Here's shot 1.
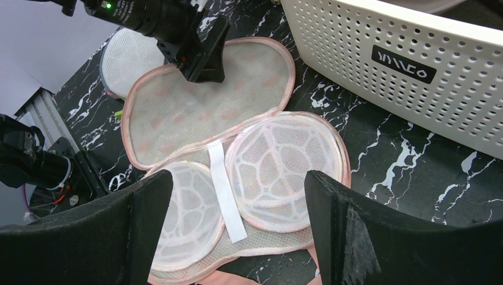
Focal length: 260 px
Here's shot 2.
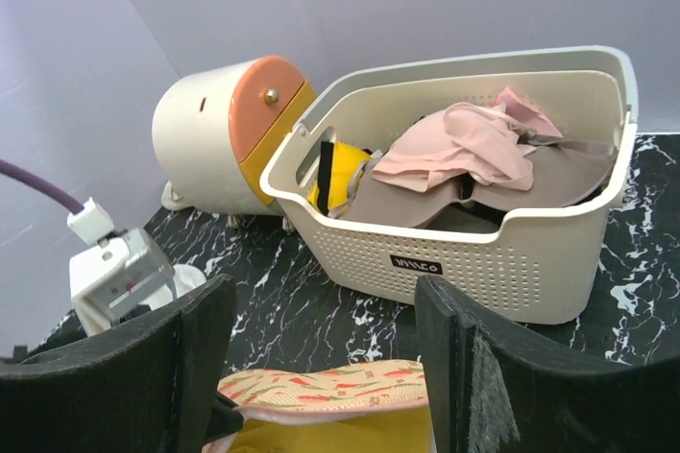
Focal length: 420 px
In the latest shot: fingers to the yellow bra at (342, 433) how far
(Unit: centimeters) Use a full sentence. The Euclidean distance from the gripper fingertips to the yellow bra at (342, 433) is 32.3 cm.
